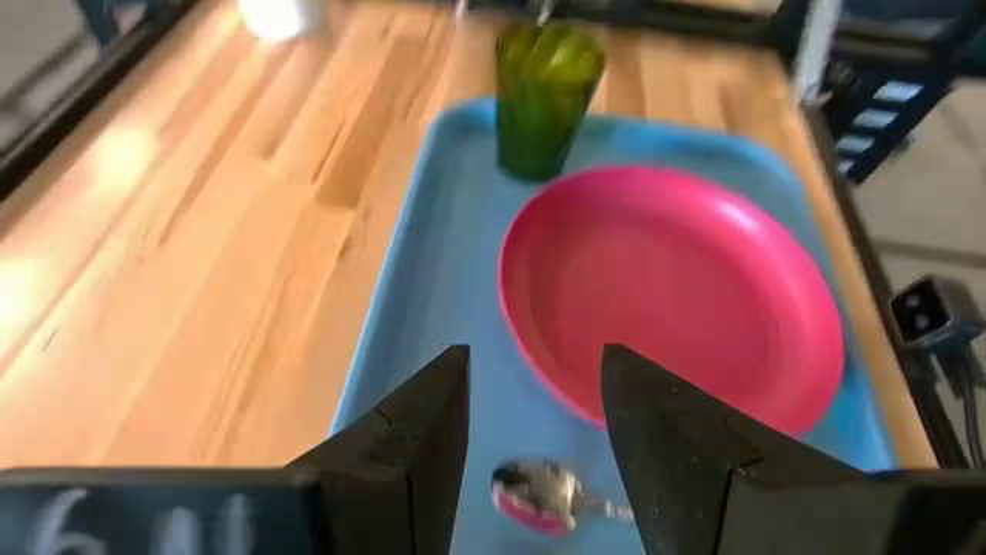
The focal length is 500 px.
(1) What is the forward (approach-axis) distance from the jaw tips to the spoon at pixel (543, 498)?
Solution: Approx. 13.7 cm.
(2) In the wrist-mounted camera's picture, how far above or below the tool's aim does the spoon at pixel (543, 498) appear?
Solution: 16.6 cm down.
(3) How should I move, left or right, to get my gripper in line with the spoon at pixel (543, 498)?
Solution: Right.
(4) Check whether the dark green cup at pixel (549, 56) lies right of the TCP.
Solution: Yes
(5) In this picture, how far from the camera is the dark green cup?
Solution: Its depth is about 41.6 cm.
